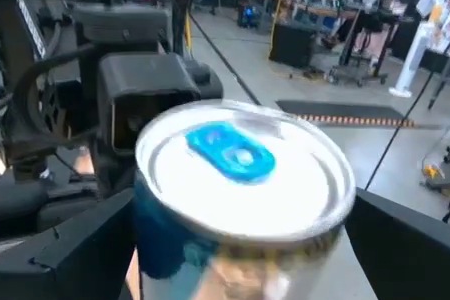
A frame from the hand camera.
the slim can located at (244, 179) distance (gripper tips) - 28 millimeters.
